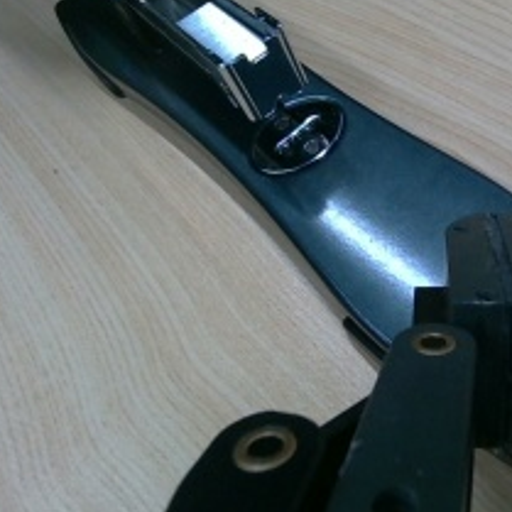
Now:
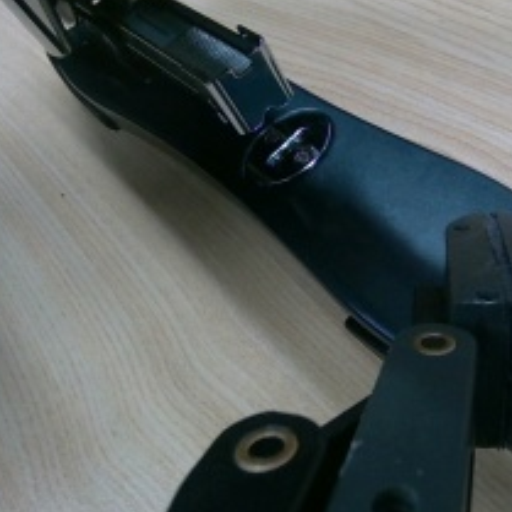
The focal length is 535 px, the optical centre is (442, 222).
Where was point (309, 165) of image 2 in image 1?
[319, 156]
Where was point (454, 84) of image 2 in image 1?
[466, 82]
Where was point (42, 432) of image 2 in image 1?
[29, 418]
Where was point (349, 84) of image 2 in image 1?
[358, 74]
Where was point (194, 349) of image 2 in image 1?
[190, 340]
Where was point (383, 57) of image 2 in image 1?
[394, 49]
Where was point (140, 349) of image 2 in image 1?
[134, 337]
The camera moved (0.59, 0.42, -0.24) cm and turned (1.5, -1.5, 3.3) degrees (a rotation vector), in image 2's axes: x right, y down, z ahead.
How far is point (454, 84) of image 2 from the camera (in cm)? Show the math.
In image 1: (466, 82)
Lens distortion: small
Corrected for the turn = (466, 82) rotated by (-1.5, 1.5, -3.3) degrees = (472, 95)
Parallax in x = 472 − 454 = 18 px
Pixels from centre = 472 − 442 = 30 px
Depth = (focal length × move right − pixels from centre × move ahead) ÷ parallax = (535 × 0.59 − 30 × (-0.24)) ÷ 18 = (315.65 − (-7.2)) ÷ 18 = 322.85 ÷ 18 = 17.9 cm
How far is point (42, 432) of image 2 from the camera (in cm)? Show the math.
In image 1: (29, 418)
Lens distortion: small
Corrected for the turn = (29, 418) rotated by (-1.5, 1.5, -3.3) degrees = (59, 453)
Parallax in y = 453 − 432 = 21 px
Pixels from centre = 453 − 222 = 231 px
Depth = (focal length × move down − pixels from centre × move ahead) ÷ parallax = (535 × 0.42 − 231 × (-0.24)) ÷ 21 = (224.7 − (-55.44)) ÷ 21 = 280.14 ÷ 21 = 13.3 cm
